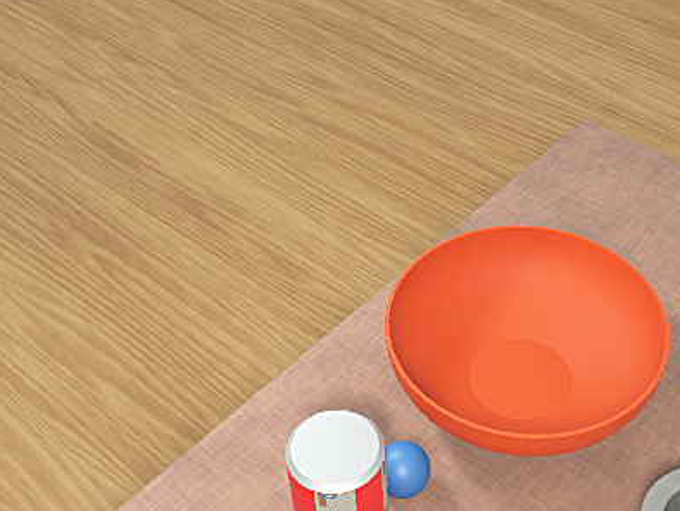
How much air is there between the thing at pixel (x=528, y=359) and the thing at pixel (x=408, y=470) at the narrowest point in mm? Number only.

20

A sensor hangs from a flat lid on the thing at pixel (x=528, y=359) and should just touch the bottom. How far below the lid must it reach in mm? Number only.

71

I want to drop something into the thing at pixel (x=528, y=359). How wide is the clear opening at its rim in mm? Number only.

219

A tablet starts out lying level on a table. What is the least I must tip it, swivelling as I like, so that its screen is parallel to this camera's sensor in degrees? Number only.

46

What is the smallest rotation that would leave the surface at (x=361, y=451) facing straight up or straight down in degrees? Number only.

0

